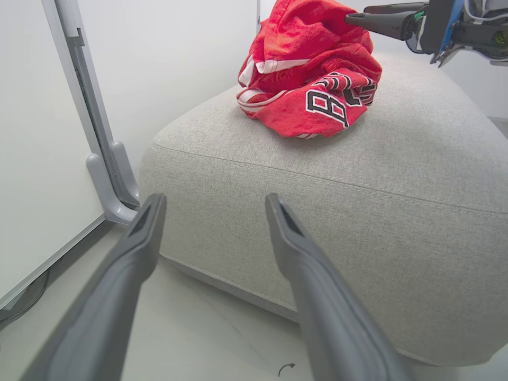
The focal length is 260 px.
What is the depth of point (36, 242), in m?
0.526
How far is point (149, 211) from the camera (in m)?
0.093
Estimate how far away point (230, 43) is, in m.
1.114
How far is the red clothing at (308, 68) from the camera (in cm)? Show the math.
Physical size ≈ 17.3 cm
Edge pixels: (252, 43), (373, 97)
Apparent size = sqrt((373 - 252)^2 + (97 - 43)^2) = 133 px
Distance from the camera = focal length * physical size / apparent size = 260 * 17.3 / 133 = 33.8 cm
